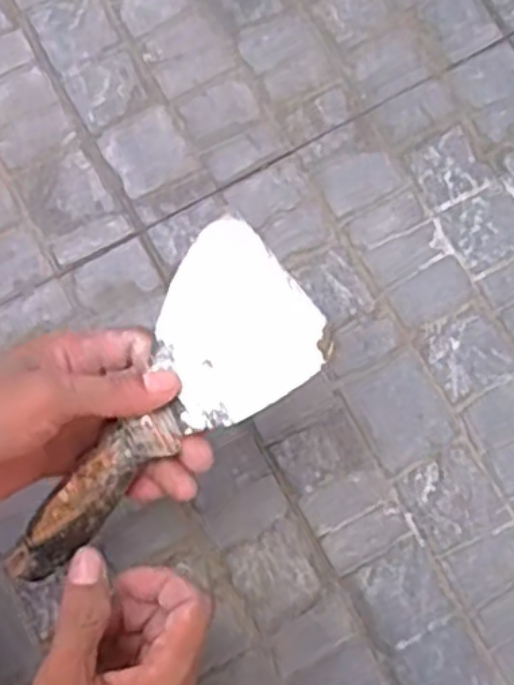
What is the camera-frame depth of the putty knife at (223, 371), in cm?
39.6
